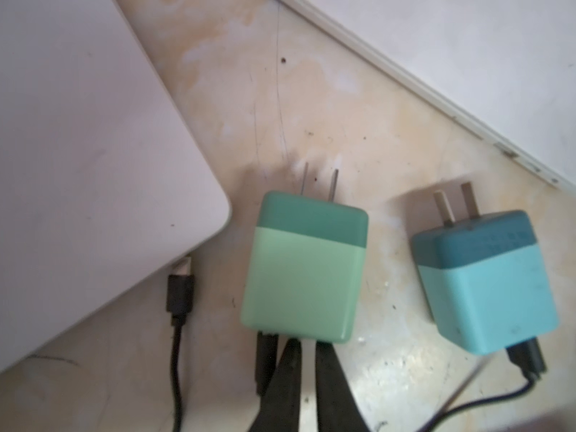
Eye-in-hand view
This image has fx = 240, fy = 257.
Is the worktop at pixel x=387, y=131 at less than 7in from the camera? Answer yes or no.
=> Yes
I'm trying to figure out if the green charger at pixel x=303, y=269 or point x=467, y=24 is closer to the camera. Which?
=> The green charger at pixel x=303, y=269
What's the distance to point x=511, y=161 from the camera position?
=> 11.7cm
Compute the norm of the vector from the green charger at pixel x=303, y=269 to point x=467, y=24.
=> 12.9cm
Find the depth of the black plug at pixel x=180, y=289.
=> 10.2cm
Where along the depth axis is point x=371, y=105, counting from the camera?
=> 11.7cm
